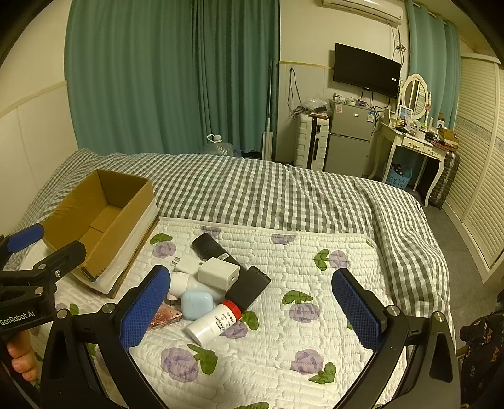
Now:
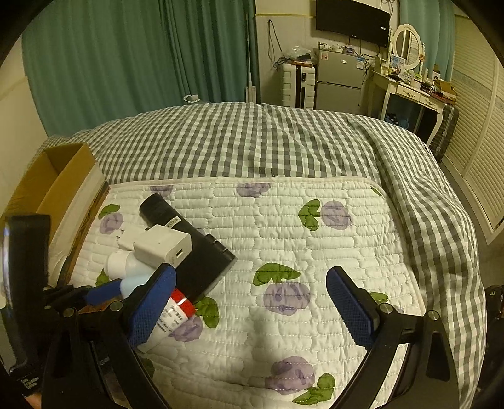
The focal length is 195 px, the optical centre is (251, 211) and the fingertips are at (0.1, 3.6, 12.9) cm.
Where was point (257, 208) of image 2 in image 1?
[285, 253]
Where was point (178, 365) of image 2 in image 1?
[231, 354]
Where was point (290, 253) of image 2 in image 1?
[306, 284]
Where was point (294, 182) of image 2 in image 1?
[312, 235]
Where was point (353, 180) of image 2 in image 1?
[354, 235]
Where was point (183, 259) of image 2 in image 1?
[234, 282]
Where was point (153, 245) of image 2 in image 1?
[217, 271]
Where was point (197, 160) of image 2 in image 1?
[241, 211]
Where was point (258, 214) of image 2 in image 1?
[286, 257]
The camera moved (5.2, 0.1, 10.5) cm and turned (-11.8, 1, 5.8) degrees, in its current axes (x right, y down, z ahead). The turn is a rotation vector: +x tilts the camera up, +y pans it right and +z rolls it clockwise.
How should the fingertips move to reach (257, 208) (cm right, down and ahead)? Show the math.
Same point in image 1: (285, 253)
Lens distortion: small
With the camera's turn undone = (285, 253) rotated by (11.8, -1, -5.8) degrees = (283, 209)
Parallax in x = 283 − 257 = 26 px
Pixels from centre = 283 − 251 = 32 px
Depth = (focal length × move right − pixels from centre × move ahead) / parallax = (195 × 5.2 − 32 × 10.5) / 26 = (1014 − 336) / 26 = 678 / 26 = 26.1 cm
Right of the camera = (x − centre x) × depth / focal length = (257 − 251) × 26.1 / 195 = 0.8 cm
Down from the camera = (y − centre y) × depth / focal length = (208 − 211) × 26.1 / 195 = -0.4 cm
From the fingertips = (right, down, depth) − fingertips = (0.8, -0.4, 26.1) − (0.1, 3.6, 12.9) = (0.7, -4.0, 13.2) cm
Between the fingers? no
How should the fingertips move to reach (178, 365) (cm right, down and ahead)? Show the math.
Same point in image 1: (231, 354)
Lens distortion: too large to triangulate
Estimated depth ≈ 12.5 cm
Right of the camera ≈ -6.6 cm
Down from the camera ≈ 13.9 cm
From the fingertips = (right, down, depth) − fingertips = (-6.6, 13.9, 12.5) − (0.1, 3.6, 12.9) = (-6.7, 10.3, -0.4) cm
Between the fingers? no
